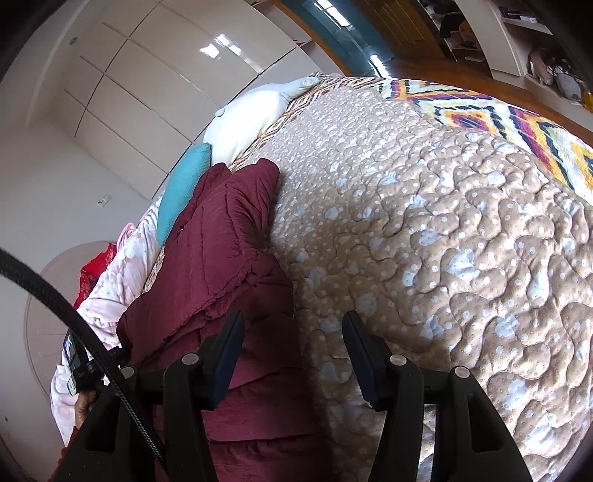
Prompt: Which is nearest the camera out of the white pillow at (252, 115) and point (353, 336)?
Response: point (353, 336)

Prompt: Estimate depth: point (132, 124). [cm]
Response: 149.1 cm

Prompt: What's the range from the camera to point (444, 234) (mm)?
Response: 109 mm

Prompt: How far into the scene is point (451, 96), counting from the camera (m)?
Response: 0.163 m

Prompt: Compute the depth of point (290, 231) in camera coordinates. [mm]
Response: 225 mm

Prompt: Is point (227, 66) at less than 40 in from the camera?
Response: no

